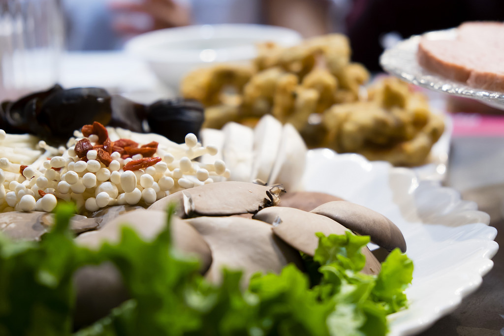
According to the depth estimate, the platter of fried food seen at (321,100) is 0.454 m from the camera.
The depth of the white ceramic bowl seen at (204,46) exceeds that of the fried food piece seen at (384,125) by 0.195 m.
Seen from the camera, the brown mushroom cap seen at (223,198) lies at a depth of 0.281 m.
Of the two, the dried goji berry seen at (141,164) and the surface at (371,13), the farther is the surface at (371,13).
